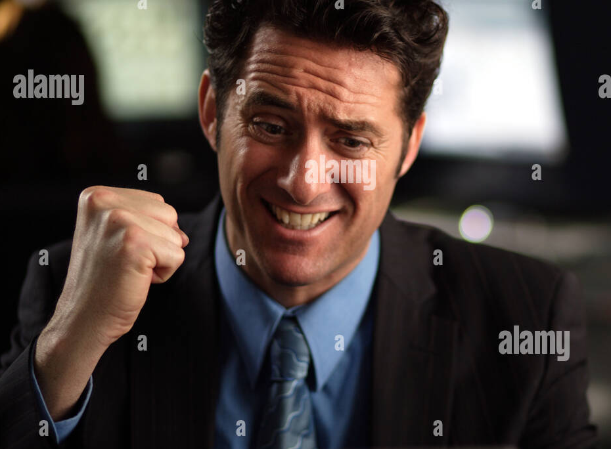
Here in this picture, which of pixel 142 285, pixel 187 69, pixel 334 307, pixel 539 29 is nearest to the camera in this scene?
pixel 142 285

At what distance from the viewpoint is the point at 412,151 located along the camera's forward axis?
28.0 inches

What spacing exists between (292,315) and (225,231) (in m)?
0.09

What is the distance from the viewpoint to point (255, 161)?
2.13 feet

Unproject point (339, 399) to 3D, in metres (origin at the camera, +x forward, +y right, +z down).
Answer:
(0.72, 0.03, 0.15)

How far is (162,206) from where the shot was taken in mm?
616

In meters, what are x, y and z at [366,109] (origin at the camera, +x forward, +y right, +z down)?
(0.64, 0.05, -0.09)

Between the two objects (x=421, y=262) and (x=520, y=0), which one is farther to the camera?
(x=520, y=0)

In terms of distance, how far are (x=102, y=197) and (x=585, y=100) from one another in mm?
1541

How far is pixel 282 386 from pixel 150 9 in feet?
7.52

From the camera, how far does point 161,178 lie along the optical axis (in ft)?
2.94

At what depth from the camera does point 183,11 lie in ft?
9.00

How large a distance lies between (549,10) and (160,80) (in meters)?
1.36

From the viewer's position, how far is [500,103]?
2.16 metres

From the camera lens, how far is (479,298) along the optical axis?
0.76 meters

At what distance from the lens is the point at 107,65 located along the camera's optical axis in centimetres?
277

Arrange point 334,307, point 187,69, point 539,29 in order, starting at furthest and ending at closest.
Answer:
point 187,69 → point 539,29 → point 334,307

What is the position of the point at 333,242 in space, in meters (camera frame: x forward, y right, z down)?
(0.69, 0.02, 0.01)

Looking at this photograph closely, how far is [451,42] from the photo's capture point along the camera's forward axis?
81.0 inches

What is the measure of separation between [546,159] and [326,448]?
1577 mm

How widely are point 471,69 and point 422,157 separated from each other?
0.92ft

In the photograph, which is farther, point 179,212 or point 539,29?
point 539,29

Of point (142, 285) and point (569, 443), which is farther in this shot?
point (569, 443)
